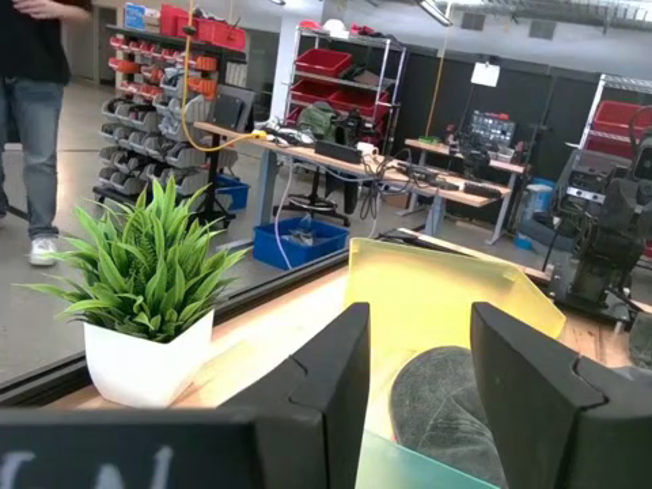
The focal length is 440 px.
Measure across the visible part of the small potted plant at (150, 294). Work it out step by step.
Physical size ~ 14.9 cm
Opposite edges: (85, 211), (203, 361)
Size in pixels = sqrt((203 - 85)**2 + (361 - 211)**2) = 191 px
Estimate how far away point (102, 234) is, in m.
0.29
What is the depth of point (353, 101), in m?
4.27
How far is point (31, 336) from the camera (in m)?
1.65
